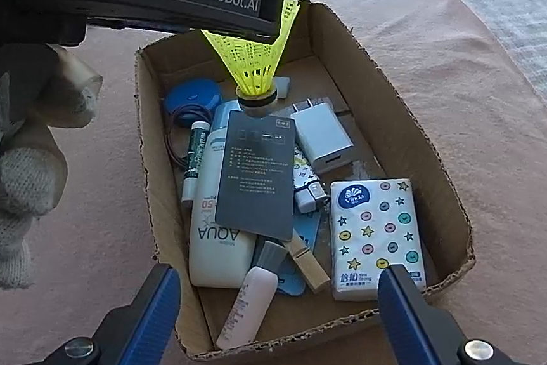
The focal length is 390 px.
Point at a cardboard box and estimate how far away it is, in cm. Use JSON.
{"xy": [440, 187], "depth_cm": 22.0}
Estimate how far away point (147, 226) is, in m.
0.28
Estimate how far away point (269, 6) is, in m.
0.12
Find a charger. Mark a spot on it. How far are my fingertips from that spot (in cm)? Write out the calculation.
Where the fingertips would meet: pixel (280, 277), depth ≈ 12.9 cm
Charger: pixel (323, 143), depth ≈ 28.0 cm
Ahead = object depth - fingertip depth = 28.0 - 12.9 = 15.1 cm
Right of the fingertips ≈ 3.2 cm
Down from the fingertips ≈ -5.6 cm
Distance = sqrt(ahead^2 + right^2 + down^2) = sqrt(15.1^2 + 3.2^2 + (-5.6)^2) = 16.4 cm
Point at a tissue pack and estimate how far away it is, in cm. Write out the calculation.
Position in the image: (373, 237)
Edges: (331, 241), (420, 238)
Span in pixels = sqrt((420 - 331)^2 + (241 - 238)^2) = 89 px
Real span ≈ 5.4 cm
Depth = focal length * real span / span in pixels = 390 * 5.4 / 89 = 23.7 cm
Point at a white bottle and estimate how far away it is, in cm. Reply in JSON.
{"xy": [212, 244], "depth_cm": 23.9}
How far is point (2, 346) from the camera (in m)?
0.23
